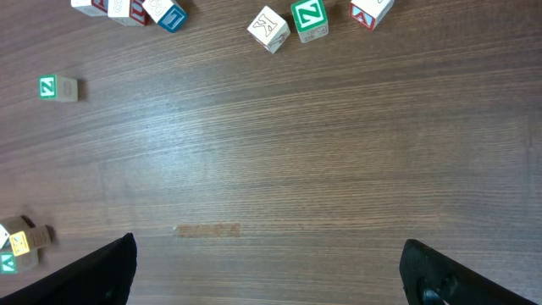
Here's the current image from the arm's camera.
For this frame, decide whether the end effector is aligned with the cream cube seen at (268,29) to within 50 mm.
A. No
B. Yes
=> A.
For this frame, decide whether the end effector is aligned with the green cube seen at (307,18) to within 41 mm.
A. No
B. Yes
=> A.
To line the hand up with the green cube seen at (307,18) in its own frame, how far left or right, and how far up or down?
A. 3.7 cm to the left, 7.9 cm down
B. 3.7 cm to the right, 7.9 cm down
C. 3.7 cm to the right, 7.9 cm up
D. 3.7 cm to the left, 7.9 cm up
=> C.
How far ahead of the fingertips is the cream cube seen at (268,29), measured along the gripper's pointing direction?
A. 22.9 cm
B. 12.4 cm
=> A.
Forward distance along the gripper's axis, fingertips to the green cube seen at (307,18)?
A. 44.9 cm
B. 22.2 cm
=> B.
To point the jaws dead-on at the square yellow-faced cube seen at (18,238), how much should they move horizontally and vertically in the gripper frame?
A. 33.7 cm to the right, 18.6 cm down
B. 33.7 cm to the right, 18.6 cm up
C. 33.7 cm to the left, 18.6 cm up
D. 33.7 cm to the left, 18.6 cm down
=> D.
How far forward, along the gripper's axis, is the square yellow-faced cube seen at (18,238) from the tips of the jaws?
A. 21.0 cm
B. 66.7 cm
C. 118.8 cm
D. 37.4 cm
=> A.
